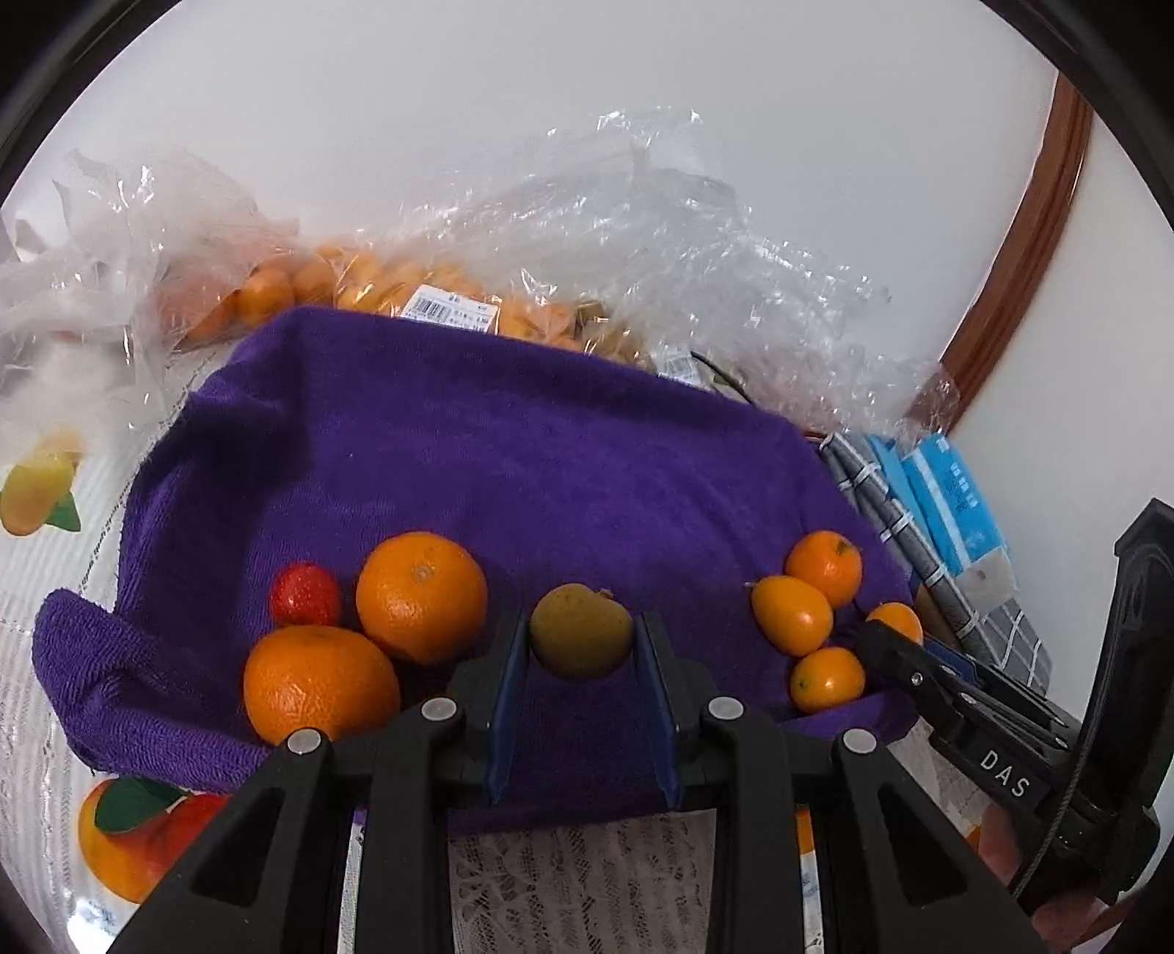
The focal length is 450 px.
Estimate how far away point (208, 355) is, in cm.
18.2
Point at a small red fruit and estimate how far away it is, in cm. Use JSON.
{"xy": [303, 597], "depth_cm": 10.7}
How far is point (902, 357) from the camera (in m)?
0.456
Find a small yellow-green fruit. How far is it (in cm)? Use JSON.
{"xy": [580, 634], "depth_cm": 10.7}
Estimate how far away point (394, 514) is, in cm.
16.4
